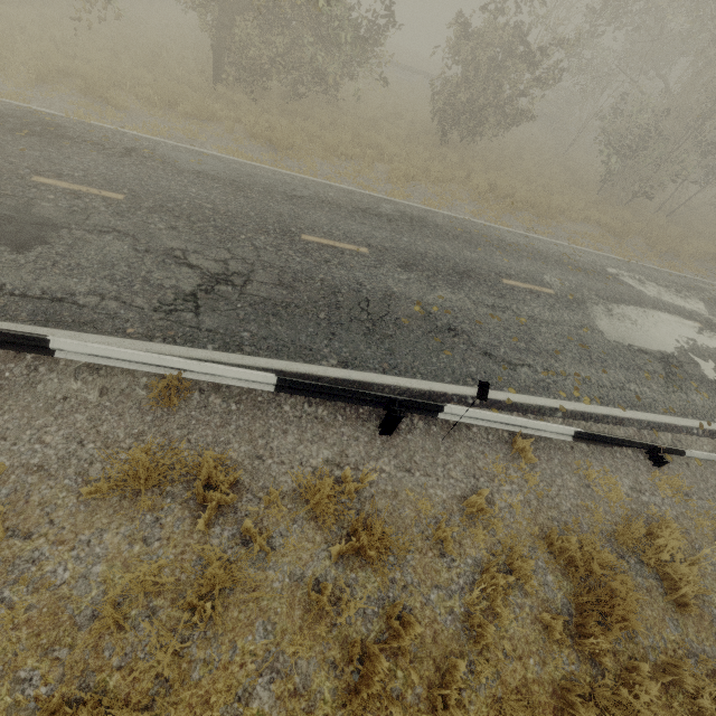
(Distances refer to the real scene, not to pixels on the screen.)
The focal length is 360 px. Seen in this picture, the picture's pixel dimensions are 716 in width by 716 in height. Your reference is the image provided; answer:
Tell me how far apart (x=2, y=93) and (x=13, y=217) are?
6.64 m

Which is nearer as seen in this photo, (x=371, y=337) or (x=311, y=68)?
(x=371, y=337)

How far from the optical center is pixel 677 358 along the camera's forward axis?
8.60m

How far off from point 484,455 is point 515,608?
6.33ft

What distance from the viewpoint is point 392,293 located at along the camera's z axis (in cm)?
724

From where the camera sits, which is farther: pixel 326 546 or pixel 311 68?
pixel 311 68

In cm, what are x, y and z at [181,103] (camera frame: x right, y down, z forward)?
(-580, -838, 1179)

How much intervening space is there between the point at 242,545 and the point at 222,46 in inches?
631

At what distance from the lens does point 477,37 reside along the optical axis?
14.3 meters

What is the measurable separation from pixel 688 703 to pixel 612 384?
192 inches

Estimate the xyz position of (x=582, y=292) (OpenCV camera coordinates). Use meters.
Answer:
(6.04, -1.76, 9.63)

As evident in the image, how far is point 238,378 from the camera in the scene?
4.57m

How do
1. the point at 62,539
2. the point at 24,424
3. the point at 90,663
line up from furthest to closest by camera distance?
the point at 24,424 → the point at 62,539 → the point at 90,663

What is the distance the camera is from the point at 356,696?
10.3 feet

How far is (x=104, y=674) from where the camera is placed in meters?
2.96

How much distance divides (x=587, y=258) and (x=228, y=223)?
1102 centimetres

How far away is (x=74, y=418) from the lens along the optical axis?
4227 mm

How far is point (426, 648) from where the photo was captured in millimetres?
3650

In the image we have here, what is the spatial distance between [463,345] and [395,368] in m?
1.68

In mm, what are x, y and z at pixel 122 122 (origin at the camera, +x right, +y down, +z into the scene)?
(-6516, -6516, 9906)

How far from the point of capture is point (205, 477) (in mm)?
3910

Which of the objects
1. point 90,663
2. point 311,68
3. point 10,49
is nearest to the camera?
point 90,663
